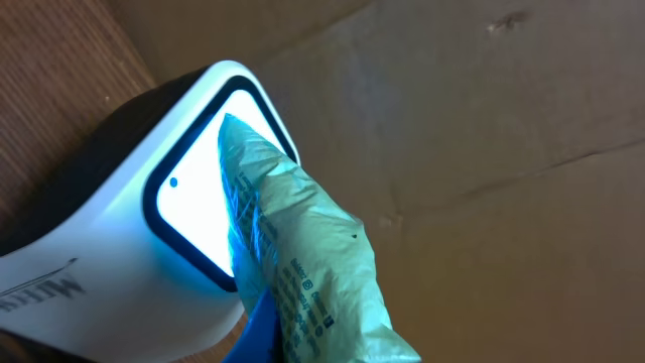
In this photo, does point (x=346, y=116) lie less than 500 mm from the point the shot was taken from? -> yes
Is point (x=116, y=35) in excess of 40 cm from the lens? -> no
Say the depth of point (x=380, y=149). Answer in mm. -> That's 229 mm.
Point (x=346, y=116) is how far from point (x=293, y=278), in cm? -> Straight line: 17.0 cm.
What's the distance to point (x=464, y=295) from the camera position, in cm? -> Somewhere near 25.7 cm.
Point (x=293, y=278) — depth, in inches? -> Point (x=293, y=278) sits about 2.8 in away.
